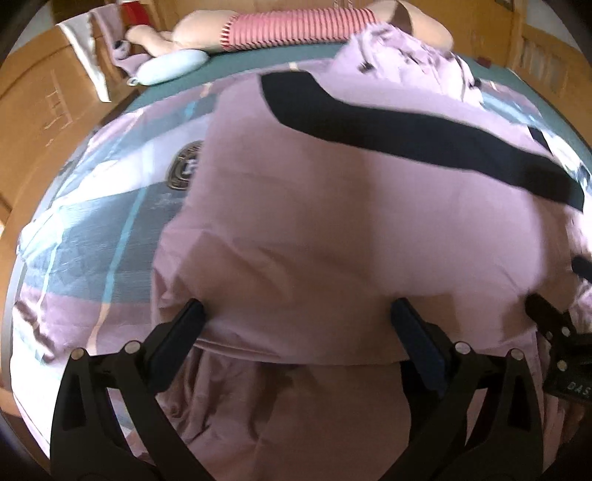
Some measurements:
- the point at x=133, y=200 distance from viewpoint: 23.5 cm
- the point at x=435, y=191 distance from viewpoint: 10.8 cm
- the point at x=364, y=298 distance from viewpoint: 10.4 cm
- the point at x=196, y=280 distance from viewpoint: 11.4 cm
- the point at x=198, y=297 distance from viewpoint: 11.1 cm
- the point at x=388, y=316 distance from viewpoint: 10.2 cm
